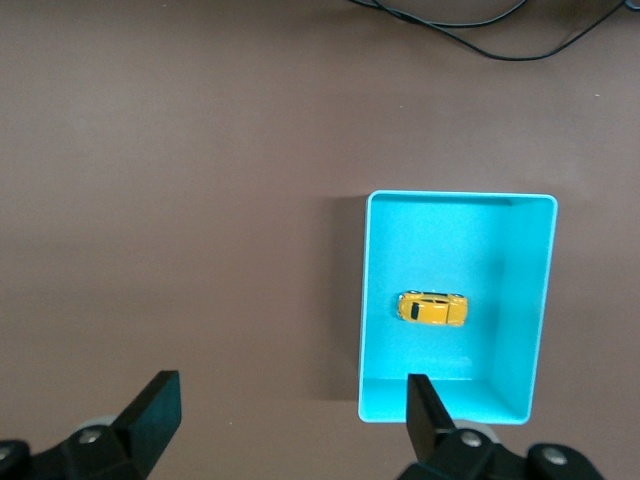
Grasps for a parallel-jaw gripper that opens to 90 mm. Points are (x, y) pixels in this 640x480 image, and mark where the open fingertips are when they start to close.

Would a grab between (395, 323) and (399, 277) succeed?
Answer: No

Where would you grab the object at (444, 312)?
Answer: [[432, 283], [433, 328]]

